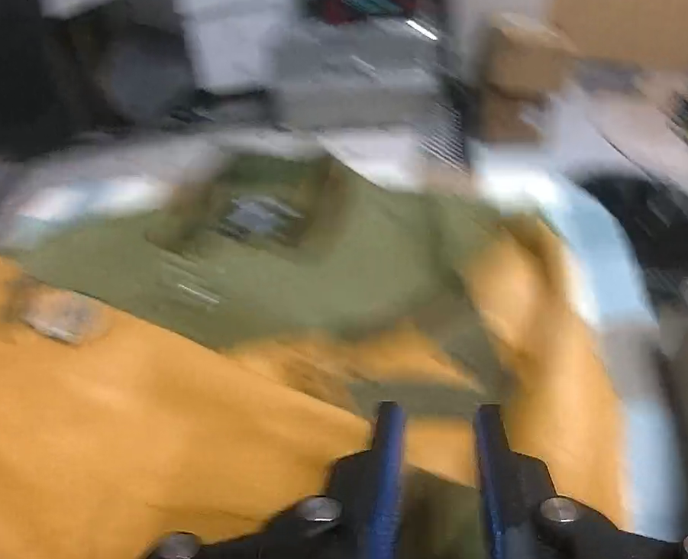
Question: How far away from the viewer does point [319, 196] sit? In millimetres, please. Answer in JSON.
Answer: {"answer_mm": 343}

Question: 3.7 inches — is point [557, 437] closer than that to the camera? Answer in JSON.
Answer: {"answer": false}

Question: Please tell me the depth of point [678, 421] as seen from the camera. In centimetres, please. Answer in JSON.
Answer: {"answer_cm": 19.9}

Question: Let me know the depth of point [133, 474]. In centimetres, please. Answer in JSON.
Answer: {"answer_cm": 21.2}

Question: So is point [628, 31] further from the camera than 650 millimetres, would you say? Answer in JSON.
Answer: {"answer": true}

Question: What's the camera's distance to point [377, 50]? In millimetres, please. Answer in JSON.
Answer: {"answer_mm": 1066}

